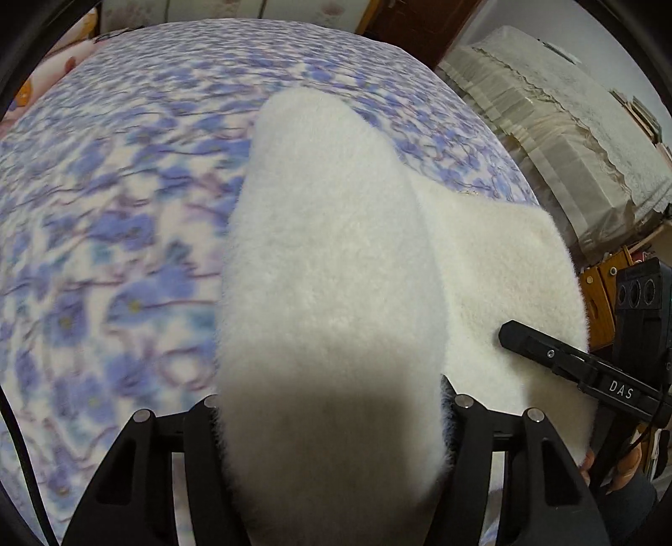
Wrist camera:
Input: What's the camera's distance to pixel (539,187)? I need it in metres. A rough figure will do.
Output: 0.81 meters
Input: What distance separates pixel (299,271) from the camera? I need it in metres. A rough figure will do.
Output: 0.11 meters
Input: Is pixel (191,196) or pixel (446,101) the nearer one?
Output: pixel (191,196)
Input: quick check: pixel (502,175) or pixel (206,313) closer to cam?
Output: pixel (206,313)
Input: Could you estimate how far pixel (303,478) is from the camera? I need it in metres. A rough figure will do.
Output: 0.06 meters
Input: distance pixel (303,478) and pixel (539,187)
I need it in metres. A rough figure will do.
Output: 1.27 meters
